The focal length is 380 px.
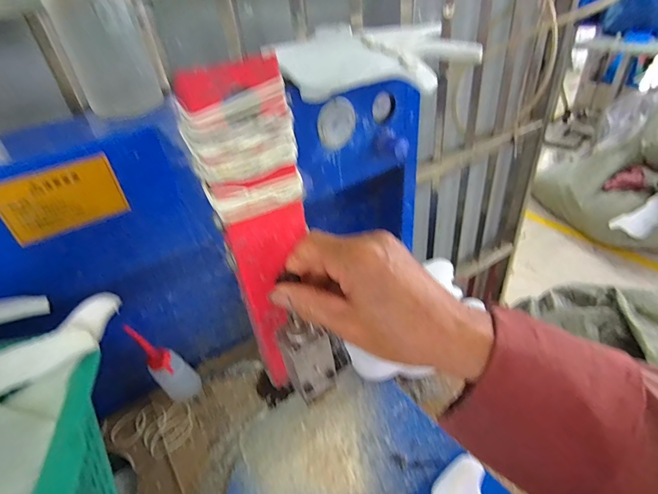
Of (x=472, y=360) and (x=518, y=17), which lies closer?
(x=472, y=360)

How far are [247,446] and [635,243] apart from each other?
6.069 ft

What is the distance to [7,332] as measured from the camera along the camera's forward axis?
34.8 cm

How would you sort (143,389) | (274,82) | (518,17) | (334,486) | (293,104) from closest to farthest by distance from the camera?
(274,82), (293,104), (334,486), (143,389), (518,17)

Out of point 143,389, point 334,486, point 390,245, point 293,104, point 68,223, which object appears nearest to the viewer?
point 390,245

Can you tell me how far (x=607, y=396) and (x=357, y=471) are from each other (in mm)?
388

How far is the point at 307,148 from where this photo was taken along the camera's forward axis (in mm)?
486

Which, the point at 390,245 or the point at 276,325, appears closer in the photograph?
the point at 390,245

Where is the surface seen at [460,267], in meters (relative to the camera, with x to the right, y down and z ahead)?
(0.406, 0.063, 1.166)

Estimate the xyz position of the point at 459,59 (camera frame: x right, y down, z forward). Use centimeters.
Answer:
(16.3, -23.4, 47.4)

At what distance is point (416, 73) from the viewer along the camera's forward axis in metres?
0.403

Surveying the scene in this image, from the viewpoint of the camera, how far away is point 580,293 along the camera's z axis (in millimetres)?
992

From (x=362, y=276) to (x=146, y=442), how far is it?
533mm

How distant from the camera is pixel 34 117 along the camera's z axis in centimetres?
51.5

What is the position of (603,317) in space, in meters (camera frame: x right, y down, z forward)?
(0.624, 0.161, 0.861)

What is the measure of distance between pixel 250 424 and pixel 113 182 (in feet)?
1.332

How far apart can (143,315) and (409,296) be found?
49.0 centimetres

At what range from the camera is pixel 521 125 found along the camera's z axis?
921 millimetres

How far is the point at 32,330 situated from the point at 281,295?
0.270 metres

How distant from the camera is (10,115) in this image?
49.2cm

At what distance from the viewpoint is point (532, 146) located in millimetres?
1012

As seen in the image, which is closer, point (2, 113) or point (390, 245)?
point (390, 245)

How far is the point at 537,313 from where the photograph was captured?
38.66 inches
